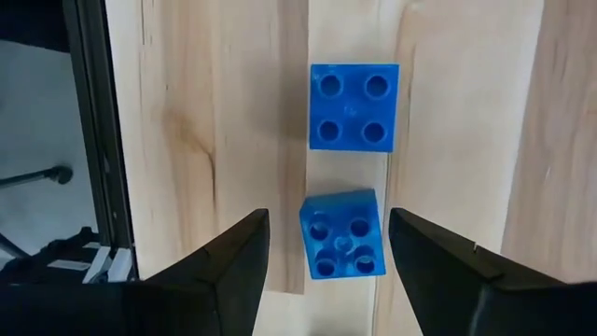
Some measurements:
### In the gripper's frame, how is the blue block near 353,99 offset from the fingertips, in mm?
Move the gripper 6 mm right, 41 mm up and 14 mm forward.

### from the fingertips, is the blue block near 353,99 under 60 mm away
Yes.

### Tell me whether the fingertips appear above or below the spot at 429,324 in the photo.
The fingertips appear above the spot at 429,324 in the photo.

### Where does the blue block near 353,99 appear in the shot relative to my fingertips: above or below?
The blue block near 353,99 appears above the fingertips in the shot.

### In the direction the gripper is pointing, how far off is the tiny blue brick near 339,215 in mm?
Roughly 9 mm ahead of the tips.

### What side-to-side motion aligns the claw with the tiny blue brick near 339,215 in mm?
From here, 3 mm right.

